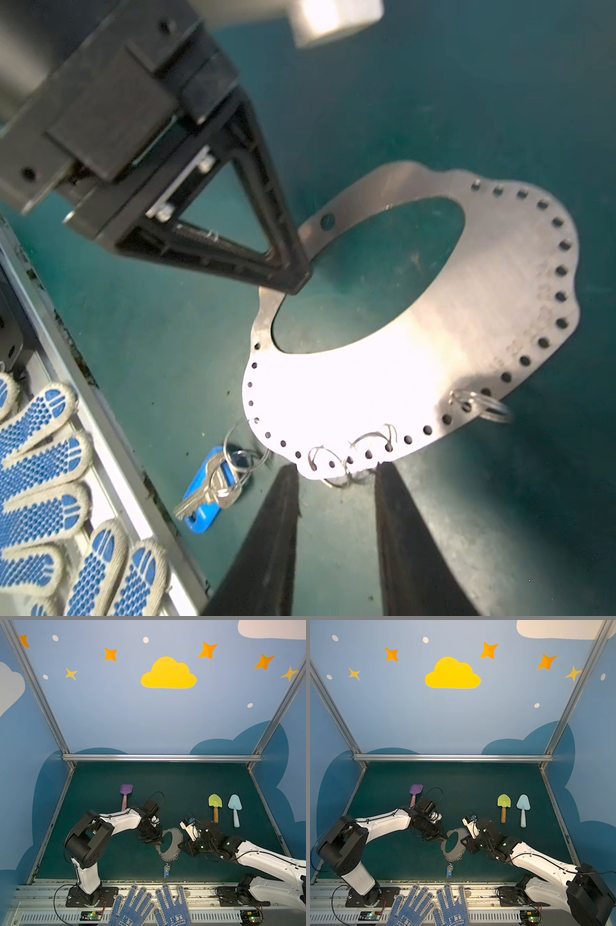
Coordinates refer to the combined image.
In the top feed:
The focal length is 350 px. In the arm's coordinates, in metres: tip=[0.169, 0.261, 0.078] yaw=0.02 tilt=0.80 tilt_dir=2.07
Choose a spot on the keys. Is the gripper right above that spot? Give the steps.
Keys: at (205, 496)
Spot straight below the gripper: (391, 435)
Offset right in the picture ≈ -0.103 m
Offset up in the picture ≈ -0.036 m
Picture right, in the arm's axes = (cos(yaw), sin(yaw)) = (cos(0.02), sin(0.02)) = (1.000, 0.020)
Picture up, in the arm's axes = (-sin(yaw), cos(yaw)) = (-0.020, 1.000)
Move = offset right × picture right + offset up × picture up = -0.103 × (1.000, 0.020) + (-0.036) × (-0.020, 1.000) = (-0.102, -0.038) m
Target = tip + move = (0.169, 0.261) + (-0.102, -0.038) = (0.067, 0.223) m
Length of the move = √((-0.102)² + (-0.038)²) = 0.109 m
Lined up (within 0.02 m)? 0.109 ≥ 0.02, so no
